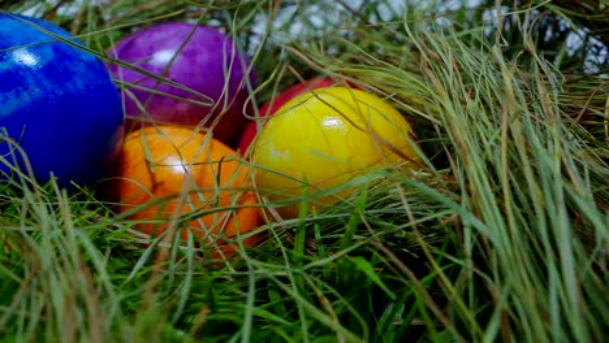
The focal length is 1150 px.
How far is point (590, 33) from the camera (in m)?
0.422
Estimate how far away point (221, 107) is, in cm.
40.7
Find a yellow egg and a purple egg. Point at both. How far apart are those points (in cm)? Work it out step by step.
Yellow egg: pixel (328, 143), depth ~ 35.2 cm
Purple egg: pixel (189, 70), depth ~ 40.5 cm
Offset across the image ~ 5.5 cm
Depth offset = 40.5 - 35.2 = 5.3 cm
Straight-line distance = sqrt(offset across the image**2 + depth offset**2) = sqrt(5.5**2 + 5.3**2) = 7.6 cm
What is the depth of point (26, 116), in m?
0.343
